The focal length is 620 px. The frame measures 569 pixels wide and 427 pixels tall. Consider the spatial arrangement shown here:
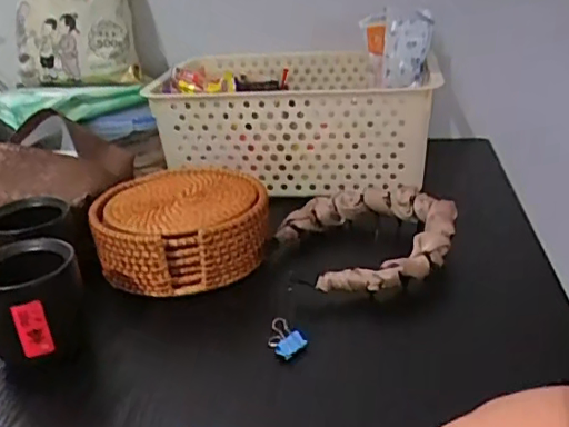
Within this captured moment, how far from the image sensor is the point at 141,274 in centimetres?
48.0

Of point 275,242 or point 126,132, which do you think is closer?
point 275,242

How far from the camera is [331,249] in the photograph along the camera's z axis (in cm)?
56.0

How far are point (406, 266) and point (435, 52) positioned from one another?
1.113ft

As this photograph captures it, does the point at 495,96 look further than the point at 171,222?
Yes

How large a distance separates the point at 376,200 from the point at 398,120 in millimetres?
81

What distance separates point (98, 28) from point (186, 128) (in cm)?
18.7

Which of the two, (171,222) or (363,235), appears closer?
(171,222)

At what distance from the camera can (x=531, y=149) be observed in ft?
2.794

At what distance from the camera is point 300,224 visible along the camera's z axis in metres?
0.558

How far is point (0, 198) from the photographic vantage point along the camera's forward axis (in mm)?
542

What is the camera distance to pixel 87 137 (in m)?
0.614

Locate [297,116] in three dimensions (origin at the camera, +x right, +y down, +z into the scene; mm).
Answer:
(13, -95, 602)

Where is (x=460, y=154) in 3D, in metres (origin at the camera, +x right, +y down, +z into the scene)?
(0.225, -0.076, 0.789)

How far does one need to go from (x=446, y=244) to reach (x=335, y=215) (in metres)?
0.123

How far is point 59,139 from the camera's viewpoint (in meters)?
0.617

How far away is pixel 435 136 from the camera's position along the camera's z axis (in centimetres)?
75.9

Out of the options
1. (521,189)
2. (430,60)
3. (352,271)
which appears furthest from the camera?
(521,189)

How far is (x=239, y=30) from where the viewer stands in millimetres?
928

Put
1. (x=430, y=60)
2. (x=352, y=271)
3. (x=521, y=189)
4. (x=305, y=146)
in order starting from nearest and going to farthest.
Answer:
(x=352, y=271) → (x=305, y=146) → (x=430, y=60) → (x=521, y=189)

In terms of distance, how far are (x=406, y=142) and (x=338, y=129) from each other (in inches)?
2.64

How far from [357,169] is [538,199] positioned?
452 mm

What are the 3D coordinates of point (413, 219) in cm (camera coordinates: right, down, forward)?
(11.6, 0.5, 55.1)
